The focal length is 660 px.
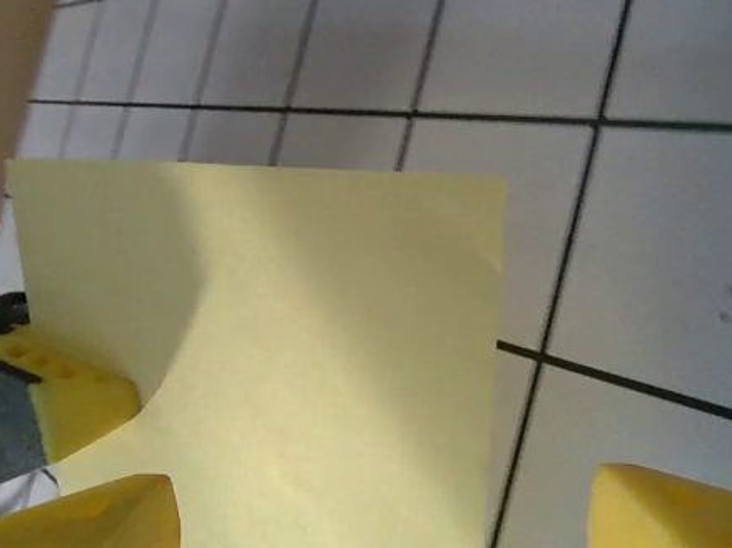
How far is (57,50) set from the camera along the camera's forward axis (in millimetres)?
647

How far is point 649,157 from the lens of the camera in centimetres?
25.6

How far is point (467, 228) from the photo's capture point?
19.2 cm

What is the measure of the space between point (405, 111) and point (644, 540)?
29.0cm

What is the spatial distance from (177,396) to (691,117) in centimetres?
22.5

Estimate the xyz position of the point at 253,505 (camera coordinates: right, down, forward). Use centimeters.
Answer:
(-4.4, 9.0, 25.7)

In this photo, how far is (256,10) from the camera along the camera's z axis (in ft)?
1.444

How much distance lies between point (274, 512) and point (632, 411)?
5.50 inches

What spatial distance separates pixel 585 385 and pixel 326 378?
105 millimetres

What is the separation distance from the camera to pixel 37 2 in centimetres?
71.5

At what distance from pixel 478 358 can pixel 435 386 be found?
1.8 centimetres

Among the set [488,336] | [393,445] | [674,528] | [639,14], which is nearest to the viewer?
[674,528]

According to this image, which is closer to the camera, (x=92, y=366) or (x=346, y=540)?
(x=346, y=540)

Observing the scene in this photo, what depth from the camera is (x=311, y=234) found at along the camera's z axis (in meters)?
0.212

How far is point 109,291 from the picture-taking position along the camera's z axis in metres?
0.257

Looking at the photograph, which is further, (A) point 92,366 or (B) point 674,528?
(A) point 92,366

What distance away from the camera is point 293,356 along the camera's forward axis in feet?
0.751

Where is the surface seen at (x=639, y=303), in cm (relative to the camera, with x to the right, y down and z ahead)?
(10.4, 1.1, 25.0)

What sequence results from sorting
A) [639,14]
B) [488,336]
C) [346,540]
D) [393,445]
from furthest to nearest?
[639,14] → [346,540] → [393,445] → [488,336]

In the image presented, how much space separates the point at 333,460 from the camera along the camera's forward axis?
0.234 m

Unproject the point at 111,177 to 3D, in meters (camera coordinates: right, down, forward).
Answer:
(-0.093, -0.035, 0.240)

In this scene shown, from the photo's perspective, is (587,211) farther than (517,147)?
No

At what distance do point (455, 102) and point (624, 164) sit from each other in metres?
0.093
